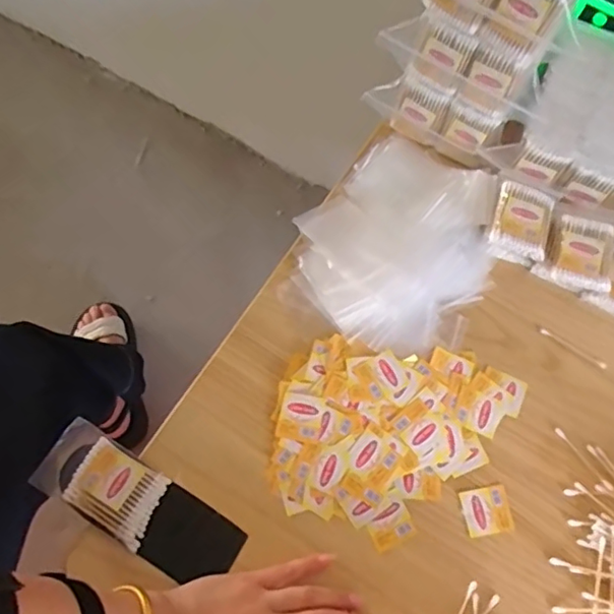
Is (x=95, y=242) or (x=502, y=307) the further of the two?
(x=95, y=242)

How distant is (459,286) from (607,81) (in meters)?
0.275

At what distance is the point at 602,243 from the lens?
0.575 metres

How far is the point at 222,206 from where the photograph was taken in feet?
3.869

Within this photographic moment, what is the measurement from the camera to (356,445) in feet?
1.716

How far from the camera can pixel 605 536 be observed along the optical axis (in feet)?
1.652

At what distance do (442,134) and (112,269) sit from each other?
2.343 ft

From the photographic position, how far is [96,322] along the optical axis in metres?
1.000

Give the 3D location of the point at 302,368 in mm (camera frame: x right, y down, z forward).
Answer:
(-4, 58, 551)

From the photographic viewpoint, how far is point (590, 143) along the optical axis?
598mm

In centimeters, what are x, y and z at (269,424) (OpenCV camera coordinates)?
(-3.4, 10.8, 53.9)

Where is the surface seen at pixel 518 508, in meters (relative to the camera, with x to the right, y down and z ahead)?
(0.188, 0.179, 0.518)

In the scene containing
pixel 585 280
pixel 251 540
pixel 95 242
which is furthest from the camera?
pixel 95 242

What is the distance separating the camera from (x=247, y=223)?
1180 millimetres

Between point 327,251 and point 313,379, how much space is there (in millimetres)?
132

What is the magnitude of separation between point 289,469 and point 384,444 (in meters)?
0.088

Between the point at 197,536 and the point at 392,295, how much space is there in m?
0.277

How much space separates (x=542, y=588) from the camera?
0.492m

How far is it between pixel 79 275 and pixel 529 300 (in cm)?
80.0

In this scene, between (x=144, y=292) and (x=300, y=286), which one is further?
(x=144, y=292)

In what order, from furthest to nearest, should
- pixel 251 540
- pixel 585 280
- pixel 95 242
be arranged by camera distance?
pixel 95 242 > pixel 585 280 > pixel 251 540

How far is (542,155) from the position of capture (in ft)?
1.952
